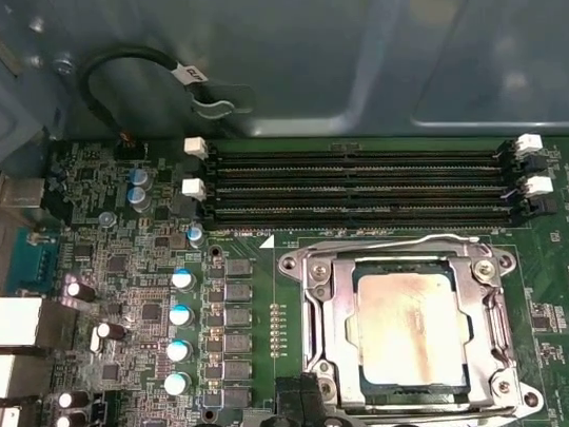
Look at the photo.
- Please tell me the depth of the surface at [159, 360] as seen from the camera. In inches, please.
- 6.5 in
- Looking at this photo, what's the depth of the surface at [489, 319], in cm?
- 16.8 cm
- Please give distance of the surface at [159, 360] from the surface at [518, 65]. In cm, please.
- 18.2 cm
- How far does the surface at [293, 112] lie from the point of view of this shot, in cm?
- 19.4 cm
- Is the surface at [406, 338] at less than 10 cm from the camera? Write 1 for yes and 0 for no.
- 0
